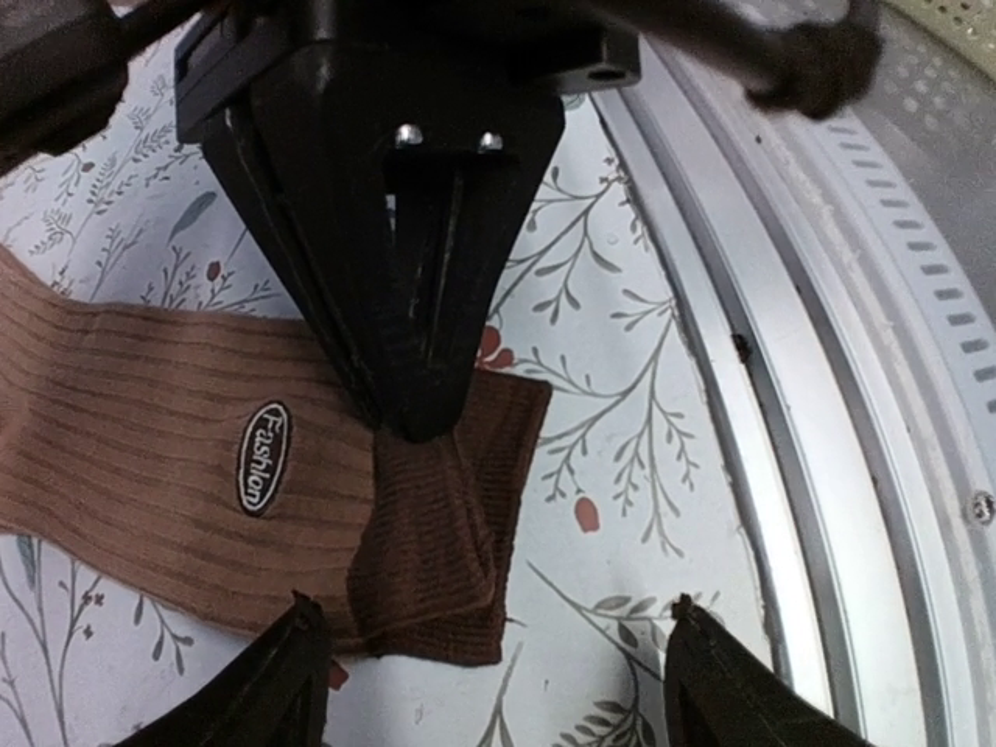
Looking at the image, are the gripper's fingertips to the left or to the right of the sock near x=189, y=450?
right
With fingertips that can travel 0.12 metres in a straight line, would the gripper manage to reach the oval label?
Yes.
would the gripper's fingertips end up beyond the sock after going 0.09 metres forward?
Yes.
